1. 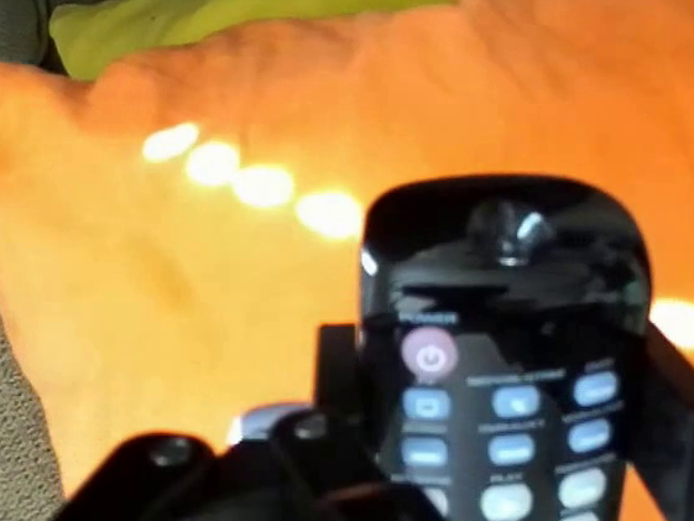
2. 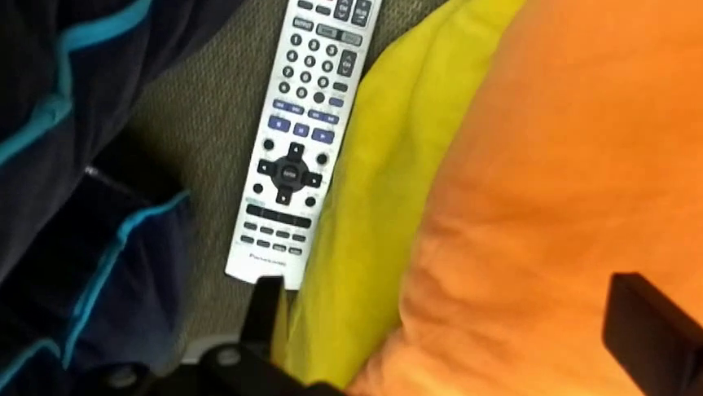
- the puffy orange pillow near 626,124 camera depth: 0.178 meters
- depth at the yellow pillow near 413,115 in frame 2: 0.314 meters
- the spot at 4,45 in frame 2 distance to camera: 0.139 meters
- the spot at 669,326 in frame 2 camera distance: 0.130 meters
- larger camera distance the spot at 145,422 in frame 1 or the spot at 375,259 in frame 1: The spot at 145,422 in frame 1
